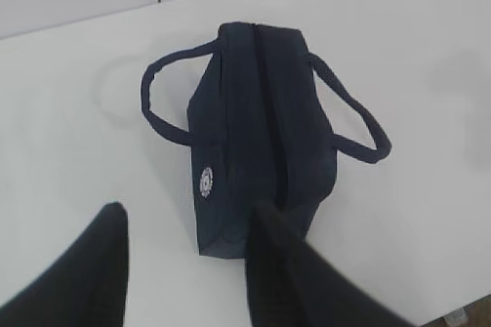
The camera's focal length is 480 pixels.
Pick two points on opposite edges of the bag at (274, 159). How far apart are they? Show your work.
Real size: about 23.5 cm
Endpoints: (209, 41), (310, 225)
Size in the image = sqrt((310 - 209)^2 + (225 - 41)^2) = 210 px
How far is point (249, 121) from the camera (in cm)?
47.9
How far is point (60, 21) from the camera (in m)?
0.78
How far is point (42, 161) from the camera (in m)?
0.64
